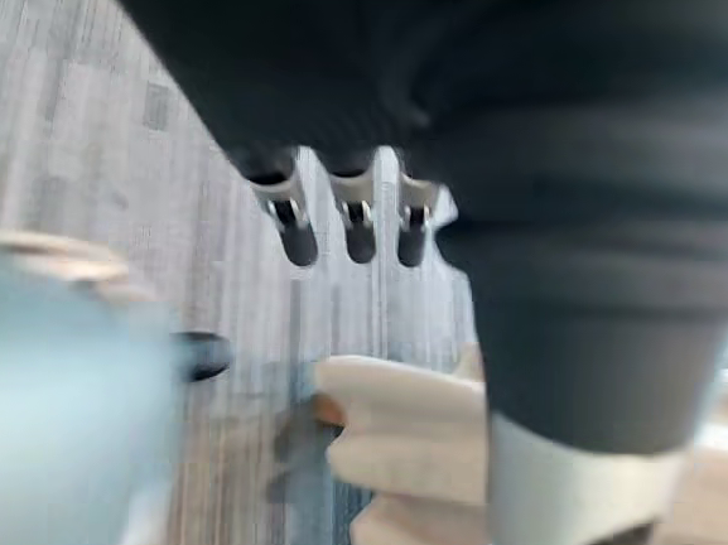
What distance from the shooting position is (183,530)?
42.3 centimetres

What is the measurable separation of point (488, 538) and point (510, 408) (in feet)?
0.122

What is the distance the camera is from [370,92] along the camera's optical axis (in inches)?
2.59

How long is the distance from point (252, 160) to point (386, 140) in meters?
0.039

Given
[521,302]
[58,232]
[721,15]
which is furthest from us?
[58,232]

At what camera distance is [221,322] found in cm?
49.1

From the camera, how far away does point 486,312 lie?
6.5 cm

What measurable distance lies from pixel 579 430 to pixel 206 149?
55.6cm

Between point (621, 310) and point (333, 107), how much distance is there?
5.7cm

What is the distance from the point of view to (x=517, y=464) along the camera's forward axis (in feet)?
0.218

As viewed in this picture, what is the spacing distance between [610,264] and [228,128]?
7.2 centimetres

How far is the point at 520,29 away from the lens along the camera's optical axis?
0.044m

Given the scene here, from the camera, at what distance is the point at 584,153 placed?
0.157 feet

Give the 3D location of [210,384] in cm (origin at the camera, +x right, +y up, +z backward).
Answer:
(-18.9, -13.8, -47.1)

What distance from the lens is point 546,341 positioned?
0.059 meters

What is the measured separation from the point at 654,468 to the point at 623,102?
2.15 inches

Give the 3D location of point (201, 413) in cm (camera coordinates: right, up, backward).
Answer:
(-19.5, -17.0, -45.9)

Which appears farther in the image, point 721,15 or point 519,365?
point 519,365

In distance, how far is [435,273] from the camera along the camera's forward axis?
2.194 feet

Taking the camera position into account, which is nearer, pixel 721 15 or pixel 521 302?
pixel 721 15

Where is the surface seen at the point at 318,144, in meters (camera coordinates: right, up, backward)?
(-0.009, 0.026, -0.081)

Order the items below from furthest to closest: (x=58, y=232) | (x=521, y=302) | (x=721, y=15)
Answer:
(x=58, y=232)
(x=521, y=302)
(x=721, y=15)
